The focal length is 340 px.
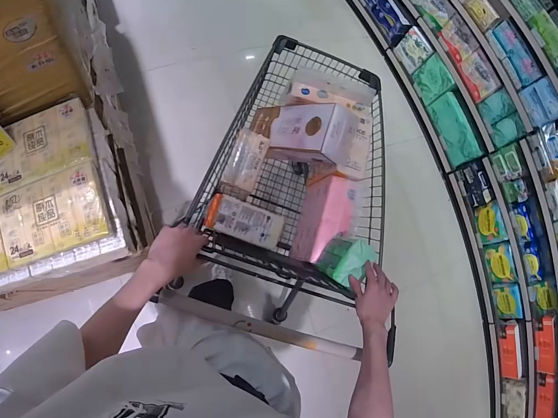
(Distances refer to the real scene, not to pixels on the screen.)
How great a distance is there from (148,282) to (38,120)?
0.410 metres

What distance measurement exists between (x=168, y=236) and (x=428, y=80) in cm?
188.5

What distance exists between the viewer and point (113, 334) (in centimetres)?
39.3

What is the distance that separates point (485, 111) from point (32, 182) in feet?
6.496

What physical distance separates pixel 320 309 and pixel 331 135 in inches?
40.21

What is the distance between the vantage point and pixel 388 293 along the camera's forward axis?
0.679 metres

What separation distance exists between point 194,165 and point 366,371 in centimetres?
118.3

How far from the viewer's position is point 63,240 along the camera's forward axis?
1.629 ft

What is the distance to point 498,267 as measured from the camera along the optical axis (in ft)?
5.464

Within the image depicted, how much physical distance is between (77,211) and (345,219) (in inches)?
26.91

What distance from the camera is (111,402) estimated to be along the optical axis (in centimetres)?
22.7

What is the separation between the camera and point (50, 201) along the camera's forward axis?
50.0cm

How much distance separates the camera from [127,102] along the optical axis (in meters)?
1.656

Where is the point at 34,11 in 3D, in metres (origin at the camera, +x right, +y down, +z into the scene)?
(-0.324, -0.294, 0.317)

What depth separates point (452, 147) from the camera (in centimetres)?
178.6

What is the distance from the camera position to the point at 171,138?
58.80 inches

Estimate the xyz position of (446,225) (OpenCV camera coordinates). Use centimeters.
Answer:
(111.5, 9.3, 202.2)

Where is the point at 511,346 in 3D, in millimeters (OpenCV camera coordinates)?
(1494, 791, 1581)
